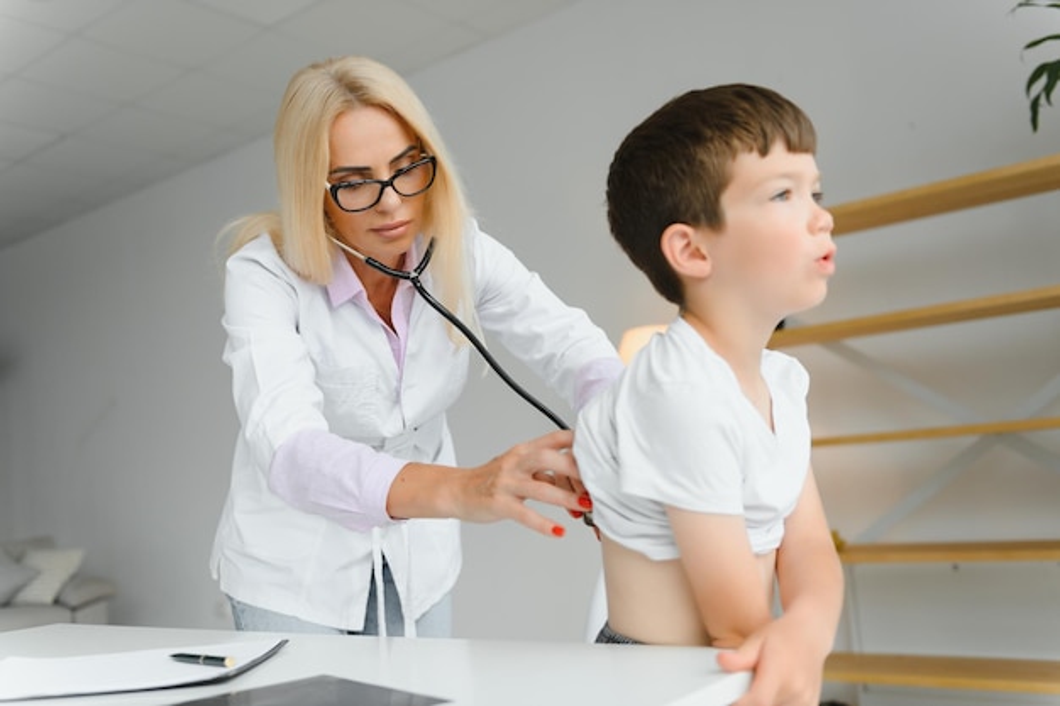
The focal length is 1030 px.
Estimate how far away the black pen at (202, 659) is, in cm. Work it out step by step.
Opposite edges: (170, 656), (233, 663)
Actual size across the line of sight ≈ 5.8 cm
Size in pixels = sqrt((233 - 170)^2 + (663 - 656)^2) = 63 px
Depth = focal length * actual size / size in pixels = 1030 * 5.8 / 63 = 94.8 cm
